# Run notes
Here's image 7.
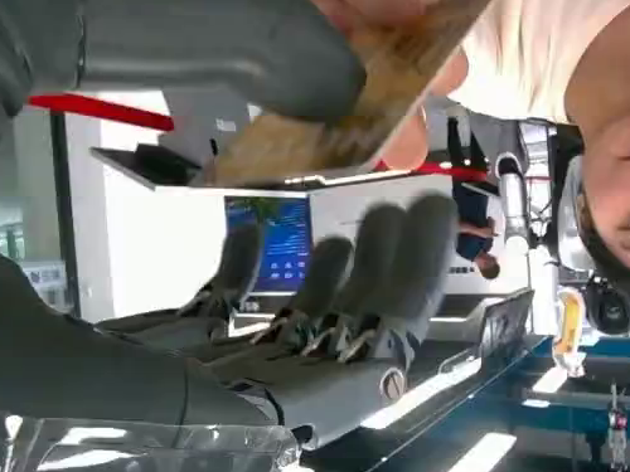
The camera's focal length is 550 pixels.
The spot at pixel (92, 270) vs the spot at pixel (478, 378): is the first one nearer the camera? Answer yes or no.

Yes

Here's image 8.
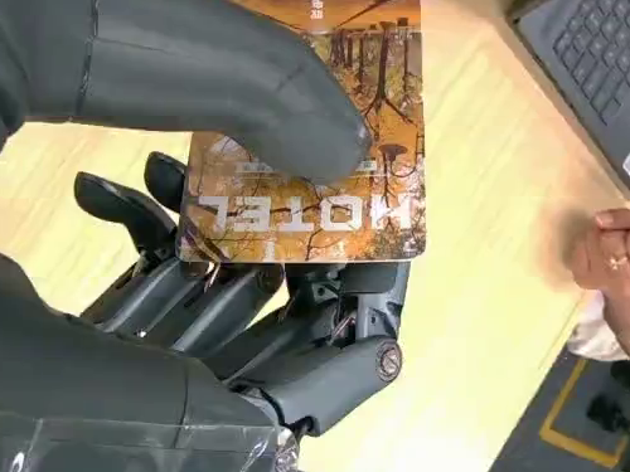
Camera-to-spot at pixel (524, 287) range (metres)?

The camera is 0.48m from the spot at pixel (524, 287).

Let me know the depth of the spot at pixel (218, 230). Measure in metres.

It's roughly 0.12m from the lens.

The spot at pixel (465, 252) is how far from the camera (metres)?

Maybe 0.44m.

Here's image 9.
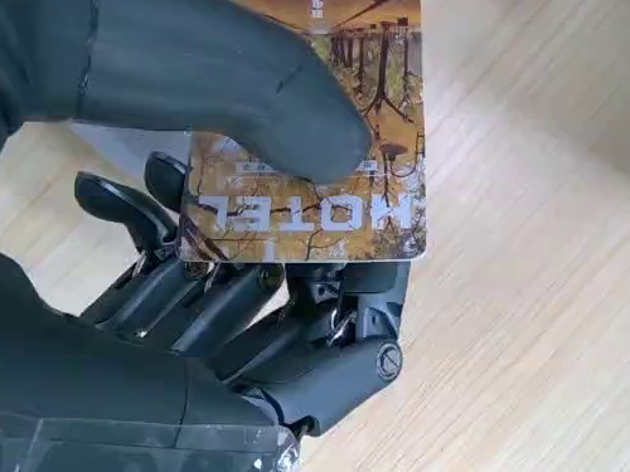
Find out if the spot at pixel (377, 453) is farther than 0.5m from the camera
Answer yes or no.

No

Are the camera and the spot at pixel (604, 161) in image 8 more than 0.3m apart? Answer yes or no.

Yes

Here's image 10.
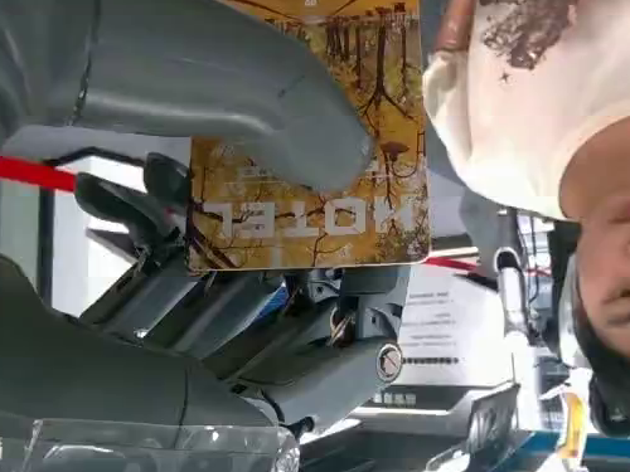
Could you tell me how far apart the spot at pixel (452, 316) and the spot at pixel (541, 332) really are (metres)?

About 5.45m.

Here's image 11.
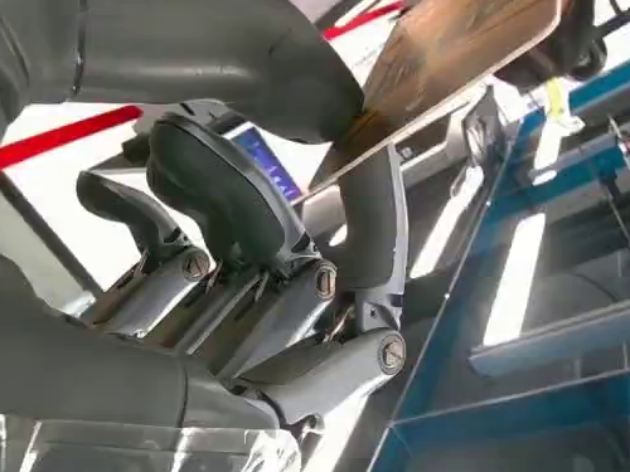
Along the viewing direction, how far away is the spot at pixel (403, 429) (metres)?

It's 2.64m away.

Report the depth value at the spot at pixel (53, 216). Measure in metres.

Roughly 3.60m.

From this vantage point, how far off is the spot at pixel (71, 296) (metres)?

Depth: 3.81m.

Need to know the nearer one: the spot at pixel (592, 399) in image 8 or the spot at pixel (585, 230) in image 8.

The spot at pixel (585, 230) in image 8 is nearer.

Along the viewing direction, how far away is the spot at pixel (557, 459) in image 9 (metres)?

That's 0.33m.

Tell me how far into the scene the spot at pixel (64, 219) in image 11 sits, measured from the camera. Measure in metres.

3.59m.

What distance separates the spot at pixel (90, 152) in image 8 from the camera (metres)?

Close to 0.28m.

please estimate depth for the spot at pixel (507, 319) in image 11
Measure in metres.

That's 2.97m.

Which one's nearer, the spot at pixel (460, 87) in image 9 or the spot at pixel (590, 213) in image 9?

The spot at pixel (460, 87) in image 9 is closer.

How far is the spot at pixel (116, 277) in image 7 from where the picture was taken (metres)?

That's 3.44m.

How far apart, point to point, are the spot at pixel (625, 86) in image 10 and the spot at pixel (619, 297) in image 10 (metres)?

Best guess: 0.25m.

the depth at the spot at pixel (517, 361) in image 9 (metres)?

I'd estimate 0.30m.

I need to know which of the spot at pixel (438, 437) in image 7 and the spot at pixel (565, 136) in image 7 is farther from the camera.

The spot at pixel (438, 437) in image 7 is the more distant one.

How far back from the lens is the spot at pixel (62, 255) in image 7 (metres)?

Looks like 3.69m.

